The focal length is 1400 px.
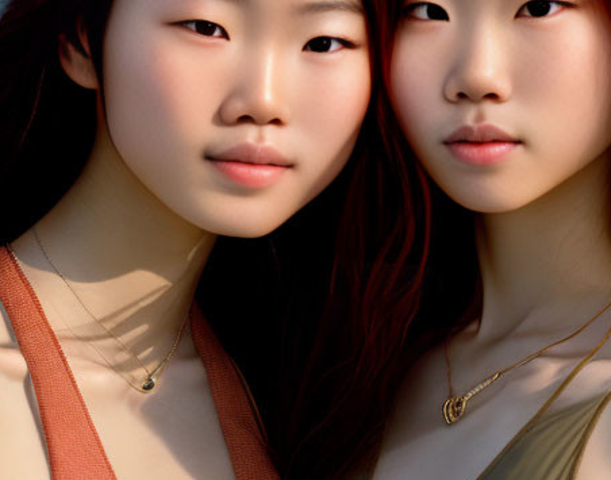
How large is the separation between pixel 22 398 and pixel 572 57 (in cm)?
110

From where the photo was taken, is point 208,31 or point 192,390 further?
point 192,390

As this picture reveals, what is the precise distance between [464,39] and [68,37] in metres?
0.71

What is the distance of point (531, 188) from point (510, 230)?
28 centimetres

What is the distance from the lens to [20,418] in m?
2.39

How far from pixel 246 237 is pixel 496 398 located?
1.86ft

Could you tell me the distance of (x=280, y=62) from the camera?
7.74 feet

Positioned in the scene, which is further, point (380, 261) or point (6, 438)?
point (380, 261)

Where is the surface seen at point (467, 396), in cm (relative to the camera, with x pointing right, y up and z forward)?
(31, -30, 268)

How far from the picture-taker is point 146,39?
93.1 inches

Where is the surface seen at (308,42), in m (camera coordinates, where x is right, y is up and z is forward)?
(0.01, 0.34, 2.40)

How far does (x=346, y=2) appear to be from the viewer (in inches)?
93.9

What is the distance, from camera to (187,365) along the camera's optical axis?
280cm

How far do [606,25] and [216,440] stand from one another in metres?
1.07

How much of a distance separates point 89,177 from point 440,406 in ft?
2.64

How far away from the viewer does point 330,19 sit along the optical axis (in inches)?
93.7

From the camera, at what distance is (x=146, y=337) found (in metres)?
2.72

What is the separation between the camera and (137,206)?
260 centimetres

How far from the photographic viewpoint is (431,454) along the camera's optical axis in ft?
8.67

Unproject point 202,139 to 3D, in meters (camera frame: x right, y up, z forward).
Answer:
(-0.17, 0.17, 2.38)
